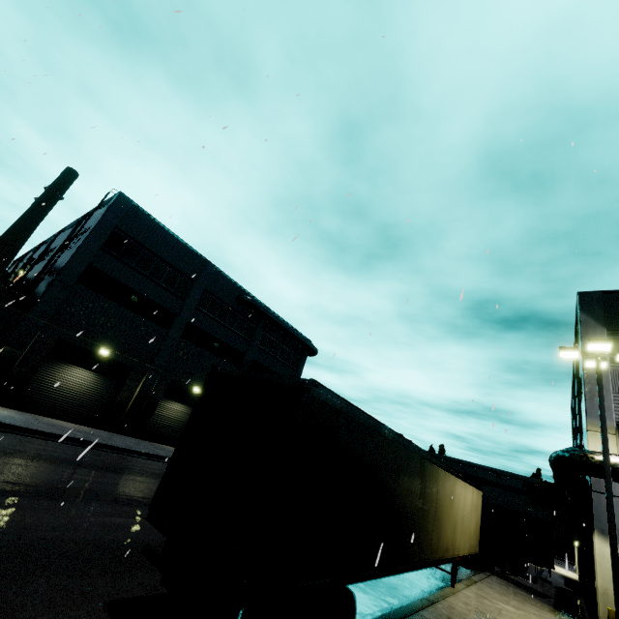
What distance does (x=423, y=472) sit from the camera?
8656mm

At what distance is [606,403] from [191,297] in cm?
2697

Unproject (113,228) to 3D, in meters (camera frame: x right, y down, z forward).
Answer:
(-13.66, -5.63, 21.59)

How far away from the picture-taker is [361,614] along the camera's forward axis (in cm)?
752

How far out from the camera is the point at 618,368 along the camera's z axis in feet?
48.8

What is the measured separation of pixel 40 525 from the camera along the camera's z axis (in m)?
6.60

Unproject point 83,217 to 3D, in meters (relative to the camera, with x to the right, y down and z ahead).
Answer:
(-19.68, -8.05, 26.97)

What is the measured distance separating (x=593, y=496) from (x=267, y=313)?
25.5 m

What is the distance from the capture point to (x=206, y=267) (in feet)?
89.4

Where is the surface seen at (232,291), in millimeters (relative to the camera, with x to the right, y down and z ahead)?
(-7364, -1714, 29641)

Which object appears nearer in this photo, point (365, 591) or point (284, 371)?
point (365, 591)

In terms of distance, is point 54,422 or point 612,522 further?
point 54,422

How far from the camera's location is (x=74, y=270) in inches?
779

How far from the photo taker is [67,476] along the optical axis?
33.7 ft

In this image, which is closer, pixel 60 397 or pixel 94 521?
pixel 94 521

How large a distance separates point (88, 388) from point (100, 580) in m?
18.8

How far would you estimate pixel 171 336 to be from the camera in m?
24.6

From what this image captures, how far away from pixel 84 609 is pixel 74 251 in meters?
20.8

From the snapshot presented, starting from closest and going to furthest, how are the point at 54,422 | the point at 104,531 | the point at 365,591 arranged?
the point at 104,531 < the point at 365,591 < the point at 54,422

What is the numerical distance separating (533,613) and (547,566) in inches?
238

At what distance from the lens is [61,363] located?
19578mm

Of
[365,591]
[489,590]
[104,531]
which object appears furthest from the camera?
[489,590]

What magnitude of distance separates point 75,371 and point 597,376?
27.8 metres
